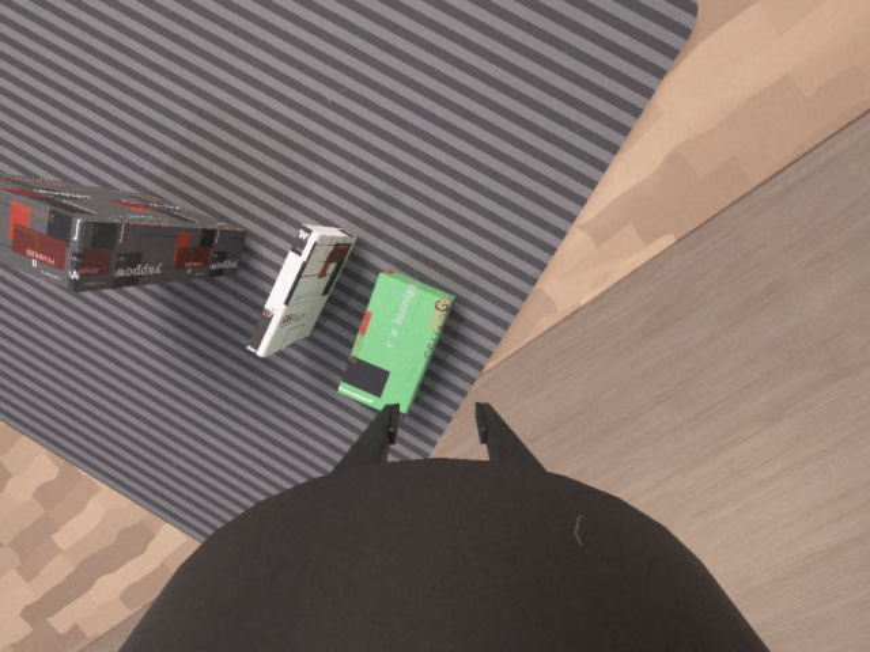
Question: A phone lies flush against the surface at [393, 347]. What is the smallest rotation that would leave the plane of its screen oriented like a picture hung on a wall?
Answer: 90°

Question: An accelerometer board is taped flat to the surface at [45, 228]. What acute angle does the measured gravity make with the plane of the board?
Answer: 90°

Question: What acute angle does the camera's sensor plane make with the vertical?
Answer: 76°

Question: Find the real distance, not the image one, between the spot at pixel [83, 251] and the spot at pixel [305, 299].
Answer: 8 centimeters

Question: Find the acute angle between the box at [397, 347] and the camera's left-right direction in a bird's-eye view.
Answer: 69°

